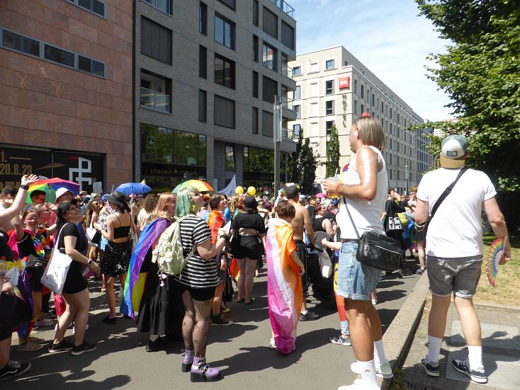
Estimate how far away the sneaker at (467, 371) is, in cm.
275.0
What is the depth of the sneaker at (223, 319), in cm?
464.0
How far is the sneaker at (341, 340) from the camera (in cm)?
405.0
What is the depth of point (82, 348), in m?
3.82
